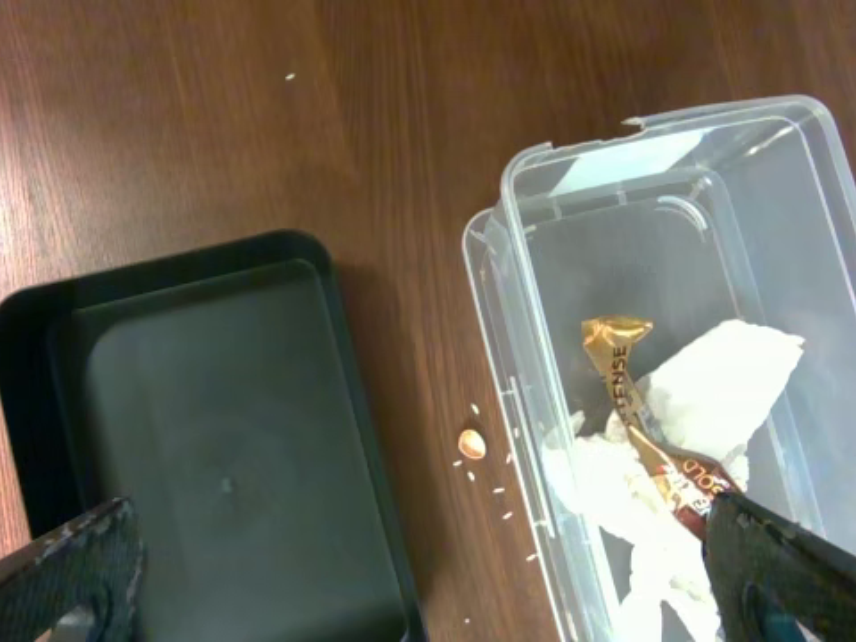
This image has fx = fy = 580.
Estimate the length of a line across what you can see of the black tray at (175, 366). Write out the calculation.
True size ≈ 19.1 cm
Edge pixels: (28, 509), (372, 430)
Size in pixels = √((372 - 28)² + (509 - 430)²) = 353 px
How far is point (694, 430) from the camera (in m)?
0.369
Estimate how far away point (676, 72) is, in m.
0.418
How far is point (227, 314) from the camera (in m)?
0.359
